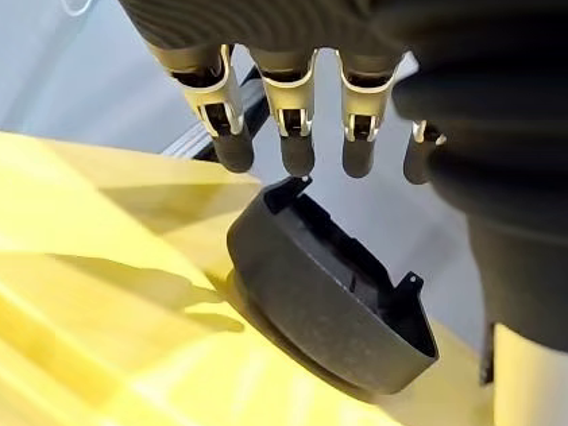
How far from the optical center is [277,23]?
0.085 meters

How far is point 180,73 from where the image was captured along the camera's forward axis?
13.9 cm

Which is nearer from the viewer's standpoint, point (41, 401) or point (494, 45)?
point (494, 45)

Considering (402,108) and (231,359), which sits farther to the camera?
(231,359)

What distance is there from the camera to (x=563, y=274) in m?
0.059

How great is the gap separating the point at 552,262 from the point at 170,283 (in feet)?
0.458

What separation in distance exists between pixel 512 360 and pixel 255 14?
8.0 centimetres

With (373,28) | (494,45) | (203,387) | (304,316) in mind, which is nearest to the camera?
(494,45)

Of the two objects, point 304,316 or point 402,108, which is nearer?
point 402,108

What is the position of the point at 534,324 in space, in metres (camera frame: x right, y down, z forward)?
(0.042, 0.018, 0.066)

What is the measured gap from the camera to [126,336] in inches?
4.95

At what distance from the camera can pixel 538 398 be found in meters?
0.071

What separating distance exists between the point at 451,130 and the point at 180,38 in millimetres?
63

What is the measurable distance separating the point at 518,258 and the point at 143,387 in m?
0.097

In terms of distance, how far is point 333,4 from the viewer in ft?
0.227

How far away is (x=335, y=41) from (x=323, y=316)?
11.4 centimetres

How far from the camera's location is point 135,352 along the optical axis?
122mm

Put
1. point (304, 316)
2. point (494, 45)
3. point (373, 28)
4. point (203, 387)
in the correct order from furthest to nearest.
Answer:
point (304, 316) → point (203, 387) → point (373, 28) → point (494, 45)

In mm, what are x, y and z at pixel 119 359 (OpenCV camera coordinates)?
(-45, 40, 116)

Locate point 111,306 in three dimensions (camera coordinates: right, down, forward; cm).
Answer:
(-5.3, 3.0, 13.5)

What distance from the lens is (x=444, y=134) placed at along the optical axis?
0.214 ft

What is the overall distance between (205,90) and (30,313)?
0.086m

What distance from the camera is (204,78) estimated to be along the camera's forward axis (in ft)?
0.480
